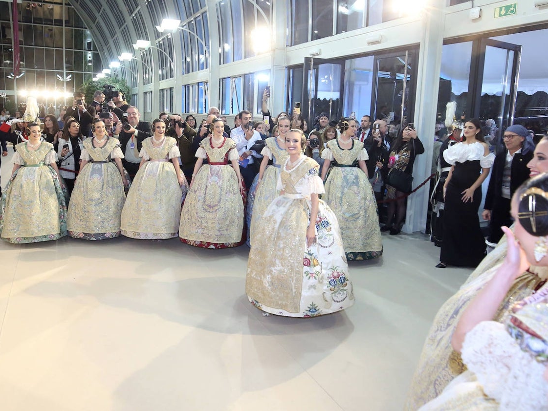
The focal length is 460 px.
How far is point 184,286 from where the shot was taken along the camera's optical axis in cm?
430

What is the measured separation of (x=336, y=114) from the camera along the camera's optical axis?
30.7 feet

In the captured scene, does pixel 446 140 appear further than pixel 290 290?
Yes

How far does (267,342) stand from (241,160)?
3.31 m

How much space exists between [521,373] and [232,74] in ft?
44.6

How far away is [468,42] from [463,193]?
251 cm

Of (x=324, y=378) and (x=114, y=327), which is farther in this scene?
(x=114, y=327)

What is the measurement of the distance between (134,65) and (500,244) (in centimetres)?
2940

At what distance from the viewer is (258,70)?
11876 millimetres

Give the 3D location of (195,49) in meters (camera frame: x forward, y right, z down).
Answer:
(17.81, -3.04, -6.02)

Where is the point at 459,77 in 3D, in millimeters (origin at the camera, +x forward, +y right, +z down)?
(6364, 2566, -1769)

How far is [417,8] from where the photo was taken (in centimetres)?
624

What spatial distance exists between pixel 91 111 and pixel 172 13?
12.1 meters

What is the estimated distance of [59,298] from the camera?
3935 millimetres

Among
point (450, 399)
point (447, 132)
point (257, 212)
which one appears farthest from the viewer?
point (447, 132)

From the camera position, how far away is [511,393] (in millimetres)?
1060

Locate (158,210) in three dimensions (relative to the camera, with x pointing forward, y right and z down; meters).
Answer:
(5.46, -1.37, 0.06)

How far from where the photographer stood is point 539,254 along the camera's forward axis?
1218mm

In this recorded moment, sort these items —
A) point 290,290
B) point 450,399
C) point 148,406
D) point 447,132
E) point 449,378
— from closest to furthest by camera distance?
point 450,399
point 449,378
point 148,406
point 290,290
point 447,132

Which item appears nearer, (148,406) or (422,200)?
(148,406)

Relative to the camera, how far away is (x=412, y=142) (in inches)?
240

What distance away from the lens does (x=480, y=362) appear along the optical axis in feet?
3.81

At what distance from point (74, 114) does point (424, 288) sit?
5.96 m
